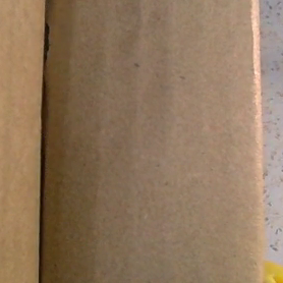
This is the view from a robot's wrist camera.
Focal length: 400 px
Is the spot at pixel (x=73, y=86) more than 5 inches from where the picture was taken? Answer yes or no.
no
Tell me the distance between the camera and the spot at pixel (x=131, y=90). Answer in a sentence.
From the look of it, the spot at pixel (x=131, y=90) is 3 inches from the camera.
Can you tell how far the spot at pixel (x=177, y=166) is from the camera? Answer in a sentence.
The spot at pixel (x=177, y=166) has a depth from the camera of 3 inches.
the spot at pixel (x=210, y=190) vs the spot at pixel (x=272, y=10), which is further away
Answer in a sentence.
In this photo, of the spot at pixel (x=210, y=190) and the spot at pixel (x=272, y=10), the more distant one is the spot at pixel (x=272, y=10).
